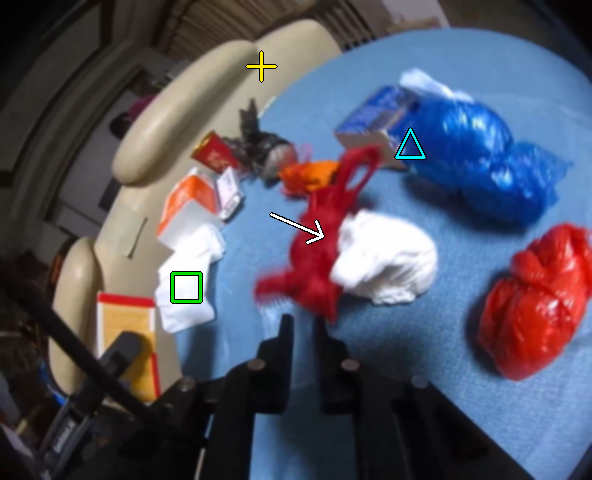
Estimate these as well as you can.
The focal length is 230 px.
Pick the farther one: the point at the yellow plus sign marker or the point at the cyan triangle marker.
the point at the yellow plus sign marker
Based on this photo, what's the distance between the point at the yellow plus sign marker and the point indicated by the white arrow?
65.5 centimeters
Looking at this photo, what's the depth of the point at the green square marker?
26.2 centimeters
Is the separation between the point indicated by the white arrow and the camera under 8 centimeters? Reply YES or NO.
NO
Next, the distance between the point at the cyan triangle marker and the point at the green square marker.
28.1 centimeters
